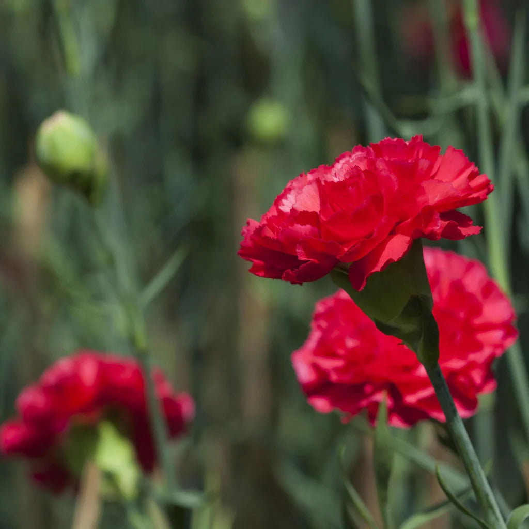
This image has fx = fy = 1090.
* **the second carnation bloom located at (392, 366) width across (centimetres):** 6.4
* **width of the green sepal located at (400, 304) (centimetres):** 1.6
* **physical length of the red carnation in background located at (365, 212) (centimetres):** 6.0
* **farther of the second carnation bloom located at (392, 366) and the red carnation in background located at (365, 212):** second carnation bloom
